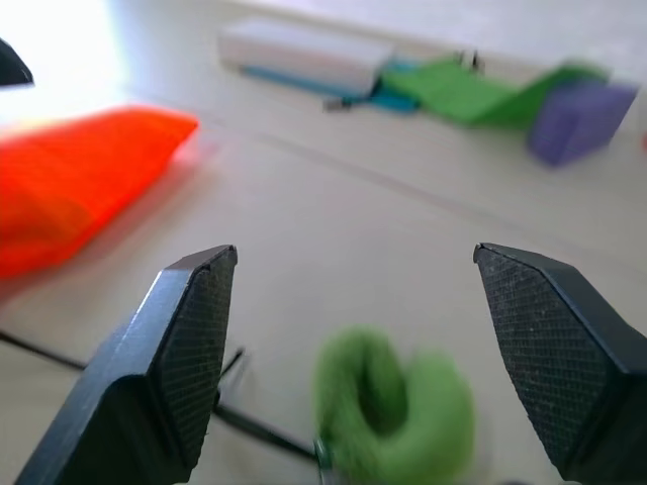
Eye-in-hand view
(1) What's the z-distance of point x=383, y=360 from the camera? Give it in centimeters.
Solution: Maybe 15.2 cm.
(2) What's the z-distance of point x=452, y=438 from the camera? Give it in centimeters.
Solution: Maybe 12.8 cm.
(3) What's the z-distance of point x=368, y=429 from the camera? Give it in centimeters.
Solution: Maybe 13.3 cm.
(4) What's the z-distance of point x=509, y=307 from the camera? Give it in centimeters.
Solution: Maybe 8.6 cm.
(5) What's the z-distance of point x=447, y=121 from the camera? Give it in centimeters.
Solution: Maybe 38.0 cm.
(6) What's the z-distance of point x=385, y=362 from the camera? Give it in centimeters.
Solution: Maybe 15.1 cm.
